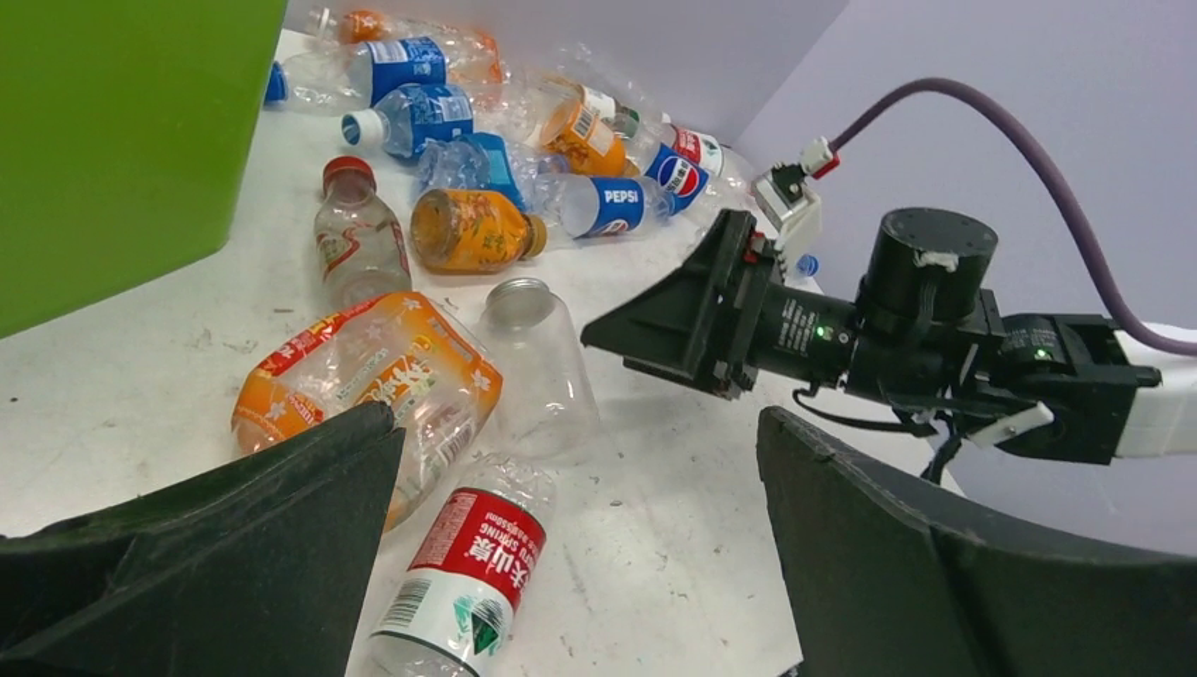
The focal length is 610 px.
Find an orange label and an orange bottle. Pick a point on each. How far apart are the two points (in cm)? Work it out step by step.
Orange label: pixel (579, 137), depth ≈ 65.8 cm
Orange bottle: pixel (476, 236), depth ≈ 48.9 cm
Gap in the image plane ≈ 15.8 cm
Depth gap = 65.8 - 48.9 = 16.9 cm
Straight-line distance = sqrt(gap in the image plane^2 + depth gap^2) = sqrt(15.8^2 + 16.9^2) = 23.1 cm
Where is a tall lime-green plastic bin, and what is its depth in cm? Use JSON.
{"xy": [130, 74], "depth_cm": 26.8}
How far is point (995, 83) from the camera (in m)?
0.746
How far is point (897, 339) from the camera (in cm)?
33.8
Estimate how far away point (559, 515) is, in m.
0.436
